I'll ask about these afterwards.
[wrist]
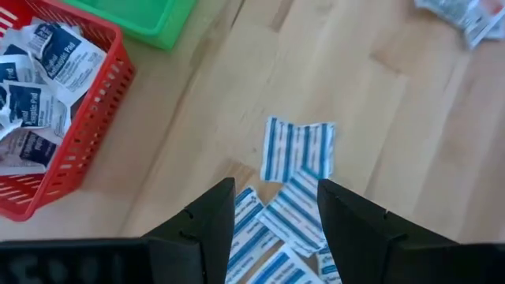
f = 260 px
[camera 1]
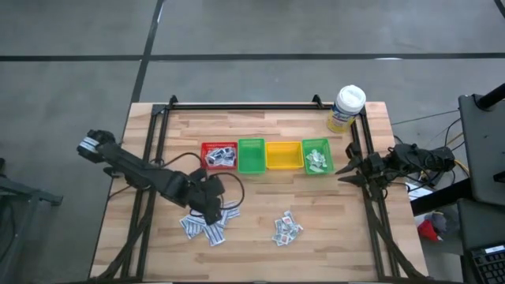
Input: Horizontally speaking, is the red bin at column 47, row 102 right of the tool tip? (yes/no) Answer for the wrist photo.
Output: no
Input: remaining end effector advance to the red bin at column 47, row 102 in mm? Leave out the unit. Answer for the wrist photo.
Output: 88
